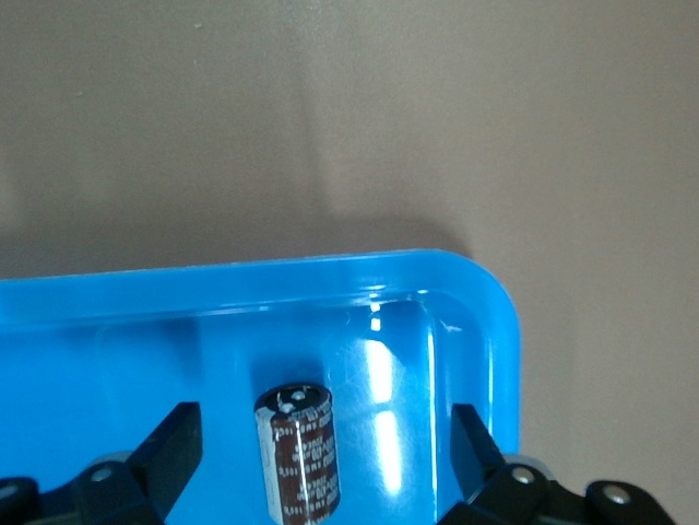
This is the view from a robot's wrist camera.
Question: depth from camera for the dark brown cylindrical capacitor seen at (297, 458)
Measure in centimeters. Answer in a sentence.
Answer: Along the camera's viewing axis, the dark brown cylindrical capacitor seen at (297, 458) is 15.2 cm out.

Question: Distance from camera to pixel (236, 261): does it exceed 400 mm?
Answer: nope

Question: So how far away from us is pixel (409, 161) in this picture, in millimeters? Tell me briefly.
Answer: Pixel (409, 161) appears at a camera distance of 170 mm.

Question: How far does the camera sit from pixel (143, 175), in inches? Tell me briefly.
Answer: The camera sees pixel (143, 175) at a depth of 6.3 in.

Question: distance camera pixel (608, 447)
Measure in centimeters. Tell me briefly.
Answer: From the lens, pixel (608, 447) is about 20.2 cm away.

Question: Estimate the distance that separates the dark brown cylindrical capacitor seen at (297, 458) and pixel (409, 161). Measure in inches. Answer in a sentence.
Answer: Pixel (409, 161) lies at a distance from the dark brown cylindrical capacitor seen at (297, 458) of about 4.8 in.

